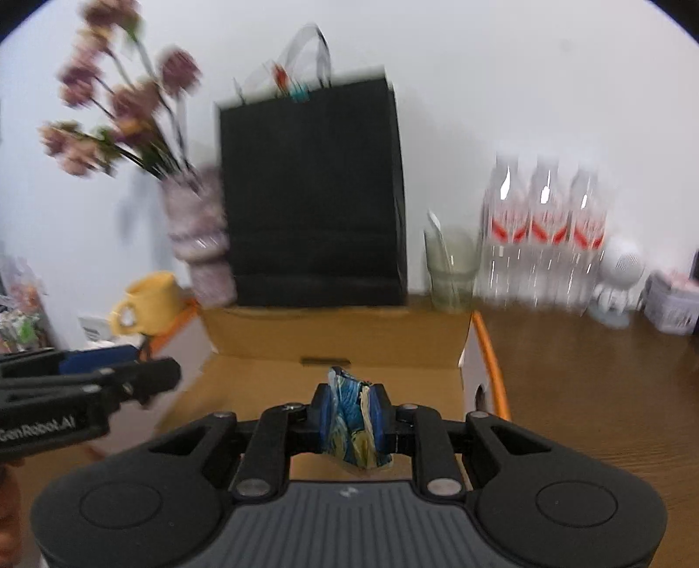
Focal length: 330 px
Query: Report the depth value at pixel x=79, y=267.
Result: The camera is 815mm from pixel x=79, y=267.
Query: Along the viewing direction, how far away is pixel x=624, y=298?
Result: Maybe 374mm.
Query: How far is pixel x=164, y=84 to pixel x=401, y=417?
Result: My estimate is 475mm.
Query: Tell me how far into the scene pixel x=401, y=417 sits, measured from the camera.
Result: It's about 99mm away.
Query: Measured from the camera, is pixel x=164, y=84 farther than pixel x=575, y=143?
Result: no
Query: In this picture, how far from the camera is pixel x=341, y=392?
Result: It's roughly 126mm from the lens.
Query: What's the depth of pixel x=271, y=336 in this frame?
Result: Somewhere near 372mm.
